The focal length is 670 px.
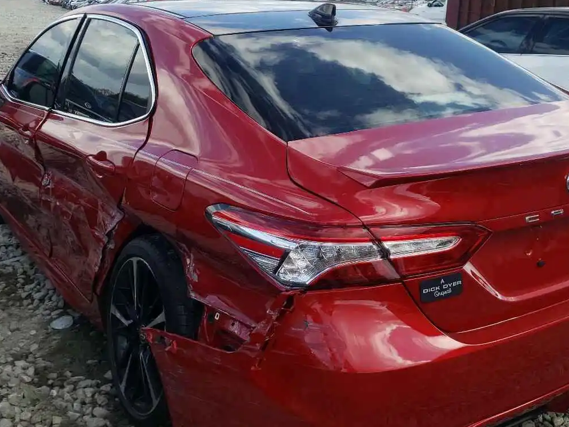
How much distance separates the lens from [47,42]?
3755 millimetres

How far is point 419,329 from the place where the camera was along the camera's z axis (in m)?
1.78

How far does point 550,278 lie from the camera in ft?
6.51

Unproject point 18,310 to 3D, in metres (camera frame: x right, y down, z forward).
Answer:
(-1.43, 0.52, 3.73)

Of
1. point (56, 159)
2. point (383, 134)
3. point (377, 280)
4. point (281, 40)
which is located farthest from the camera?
point (56, 159)

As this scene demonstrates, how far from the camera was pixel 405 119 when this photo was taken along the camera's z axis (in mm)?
2192

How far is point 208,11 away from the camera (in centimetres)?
282

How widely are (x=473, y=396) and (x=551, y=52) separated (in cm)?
512

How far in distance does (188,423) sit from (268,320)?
0.54 meters

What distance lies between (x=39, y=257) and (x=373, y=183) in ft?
7.71

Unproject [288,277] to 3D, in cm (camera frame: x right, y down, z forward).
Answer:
(1, 17, 175)

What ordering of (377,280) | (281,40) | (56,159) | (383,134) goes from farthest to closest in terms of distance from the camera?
(56,159) > (281,40) > (383,134) > (377,280)

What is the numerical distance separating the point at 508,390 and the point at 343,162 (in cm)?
81

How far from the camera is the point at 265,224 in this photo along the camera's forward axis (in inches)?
71.2

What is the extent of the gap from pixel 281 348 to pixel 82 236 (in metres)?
1.45

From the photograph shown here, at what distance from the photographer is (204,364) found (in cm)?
198

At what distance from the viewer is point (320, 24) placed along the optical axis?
2.72m

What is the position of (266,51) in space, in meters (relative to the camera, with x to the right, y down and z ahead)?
(-0.07, -0.59, 2.42)

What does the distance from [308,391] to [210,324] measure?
411 millimetres

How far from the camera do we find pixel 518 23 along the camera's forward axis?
6632mm

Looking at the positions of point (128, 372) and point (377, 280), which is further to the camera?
point (128, 372)

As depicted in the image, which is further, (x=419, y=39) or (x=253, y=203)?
(x=419, y=39)
